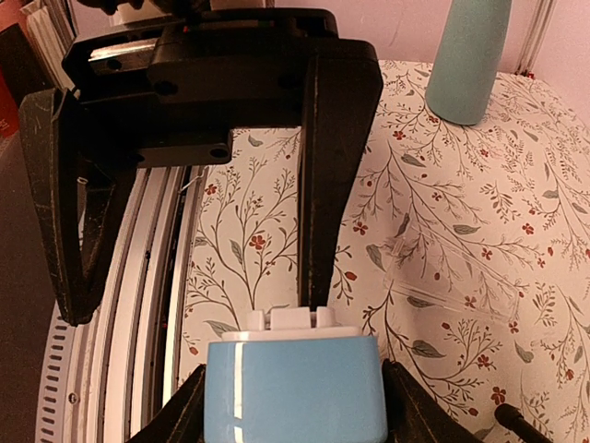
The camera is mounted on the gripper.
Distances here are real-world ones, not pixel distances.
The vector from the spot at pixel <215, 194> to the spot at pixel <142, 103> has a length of 24.7 cm.
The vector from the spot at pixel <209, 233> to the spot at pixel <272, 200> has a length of 7.6 cm.
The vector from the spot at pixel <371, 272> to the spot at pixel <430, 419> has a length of 22.5 cm.
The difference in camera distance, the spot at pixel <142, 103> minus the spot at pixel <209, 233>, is -21.3 cm.
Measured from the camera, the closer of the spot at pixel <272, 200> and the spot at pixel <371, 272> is the spot at pixel <371, 272>.
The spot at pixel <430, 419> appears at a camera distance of 6.3 cm.
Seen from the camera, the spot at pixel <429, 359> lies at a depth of 23.3 cm.
